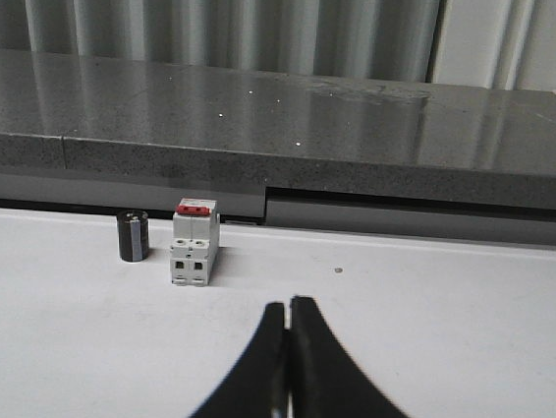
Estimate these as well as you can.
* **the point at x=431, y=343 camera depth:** 41.1 cm
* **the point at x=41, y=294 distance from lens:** 44.0 cm
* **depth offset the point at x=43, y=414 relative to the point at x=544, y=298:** -16.0 cm
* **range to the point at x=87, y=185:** 58.0 cm
